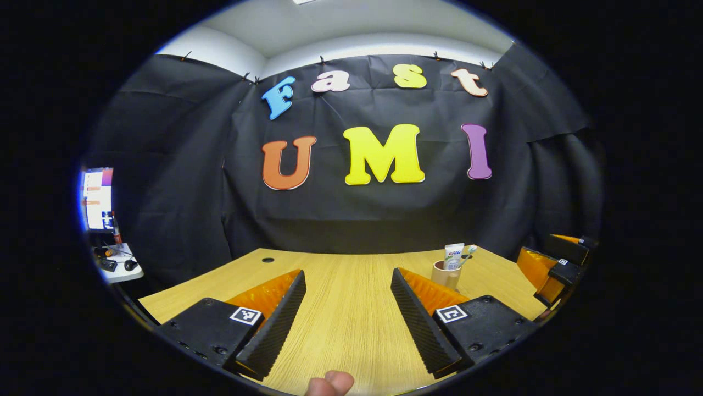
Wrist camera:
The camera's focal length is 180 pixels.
| line length the point at (361, 135) to the point at (205, 142) (millimetres) | 720 |
| nearer item, the point at (205, 142) vs the point at (334, 313) | point at (334, 313) |
| the point at (468, 274) depth (from camera) (millimetres) | 406 |
| measured distance the point at (386, 236) to the point at (277, 103) (millimetres) | 908 |
| the point at (468, 274) to the point at (334, 313) dist (millimetres) | 410 |
| measured depth of the point at (386, 236) (millimetres) | 676 |
| depth reading for the point at (277, 103) (millimetres) | 720 |
| the point at (361, 135) camera range (millimetres) | 653 |
